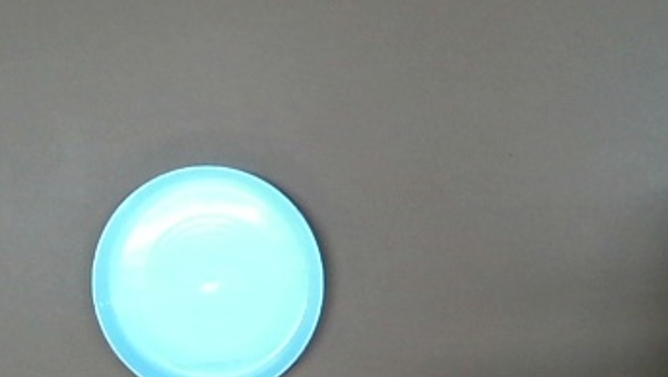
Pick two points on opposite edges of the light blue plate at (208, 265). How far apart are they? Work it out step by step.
Real size ≈ 18.5 cm
Opposite edges: (92, 283), (323, 283)
Size in the image = 323 − 92 = 231 px
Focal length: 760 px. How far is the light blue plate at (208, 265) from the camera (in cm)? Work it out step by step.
Depth = focal length × real size / size in the image = 760 × 18.5 / 231 = 60.9 cm
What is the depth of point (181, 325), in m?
0.610
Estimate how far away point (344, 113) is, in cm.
60.0
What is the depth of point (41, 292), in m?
0.625
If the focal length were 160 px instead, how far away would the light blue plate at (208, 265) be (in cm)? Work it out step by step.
Depth = focal length × real size / size in the image = 160 × 18.5 / 231 = 12.8 cm
